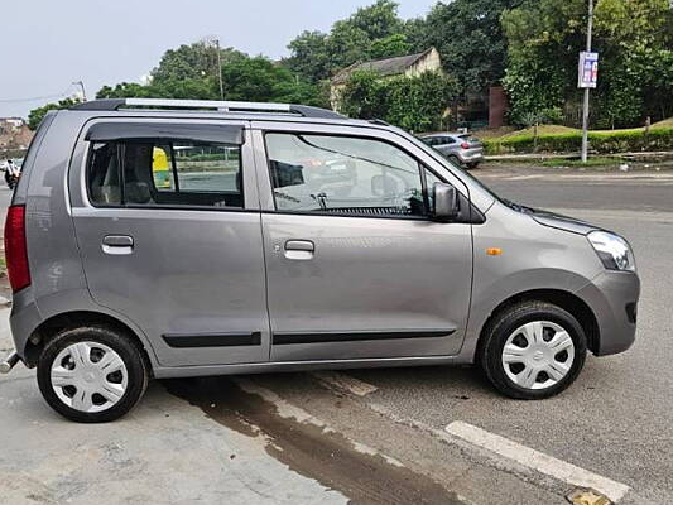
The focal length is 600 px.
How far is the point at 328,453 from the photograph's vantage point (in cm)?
323

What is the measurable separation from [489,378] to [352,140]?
1703 mm

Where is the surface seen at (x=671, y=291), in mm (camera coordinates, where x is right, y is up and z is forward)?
(3379, -390, 6103)

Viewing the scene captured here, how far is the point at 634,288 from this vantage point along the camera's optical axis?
3.76 meters

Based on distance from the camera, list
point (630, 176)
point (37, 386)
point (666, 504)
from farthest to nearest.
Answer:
point (630, 176) > point (37, 386) > point (666, 504)

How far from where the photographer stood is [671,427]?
3389 mm

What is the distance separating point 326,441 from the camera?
3366 mm

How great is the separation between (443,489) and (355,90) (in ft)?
146

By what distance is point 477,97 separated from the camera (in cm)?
4226

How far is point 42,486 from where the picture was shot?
2.94 metres

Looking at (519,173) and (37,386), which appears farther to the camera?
(519,173)

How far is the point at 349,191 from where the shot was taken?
3.62 metres

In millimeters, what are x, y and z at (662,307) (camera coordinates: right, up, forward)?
(3015, -509, 5588)

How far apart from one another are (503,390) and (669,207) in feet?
31.0

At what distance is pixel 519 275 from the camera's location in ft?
11.8

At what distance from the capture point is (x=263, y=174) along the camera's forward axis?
349 cm

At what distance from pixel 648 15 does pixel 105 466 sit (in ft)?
106

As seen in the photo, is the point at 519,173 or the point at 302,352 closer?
the point at 302,352

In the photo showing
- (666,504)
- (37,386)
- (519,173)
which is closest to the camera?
(666,504)

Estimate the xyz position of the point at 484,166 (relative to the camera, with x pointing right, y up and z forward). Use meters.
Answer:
(6.34, 3.71, 26.01)

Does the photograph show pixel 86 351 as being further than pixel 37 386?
No

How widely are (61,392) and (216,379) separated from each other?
109 cm

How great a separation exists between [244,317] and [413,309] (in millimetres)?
1007
